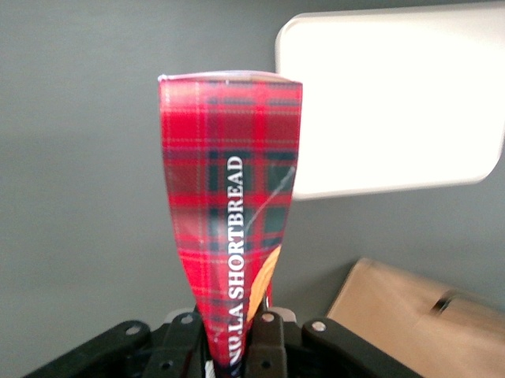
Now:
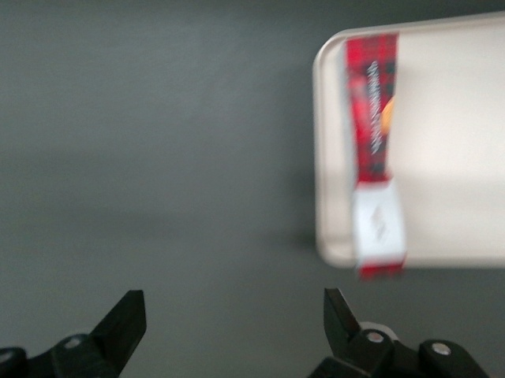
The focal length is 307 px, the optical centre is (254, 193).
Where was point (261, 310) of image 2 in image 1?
hidden
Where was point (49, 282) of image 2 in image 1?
[34, 245]
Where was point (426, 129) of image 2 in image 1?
[357, 93]
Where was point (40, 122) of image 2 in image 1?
[17, 87]
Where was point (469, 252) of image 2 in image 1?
[386, 183]
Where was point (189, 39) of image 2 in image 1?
[170, 14]
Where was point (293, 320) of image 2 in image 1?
hidden
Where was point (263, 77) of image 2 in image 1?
[235, 50]
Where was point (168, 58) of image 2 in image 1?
[151, 30]
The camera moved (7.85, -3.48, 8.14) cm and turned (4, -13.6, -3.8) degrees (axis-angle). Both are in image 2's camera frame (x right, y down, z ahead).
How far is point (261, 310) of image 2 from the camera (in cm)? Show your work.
Same point in image 1: hidden, so can't triangulate
Depth by eye ~ 42.2 cm
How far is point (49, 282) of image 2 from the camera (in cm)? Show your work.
Same point in image 1: (34, 245)
Lens distortion: small
Without the rotation = (34, 245) rotated by (-4, 13.6, 3.8) degrees = (125, 249)
Parallax in x = 125 - 49 = 76 px
Pixels from centre = 125 - 254 = -129 px
Depth = (focal length * move right - pixels from centre * move ahead) / parallax = (307 * 7.85 - (-129) * 8.14) / 76 = (2409.95 - (-1050.06)) / 76 = 3460.01 / 76 = 45.5 cm
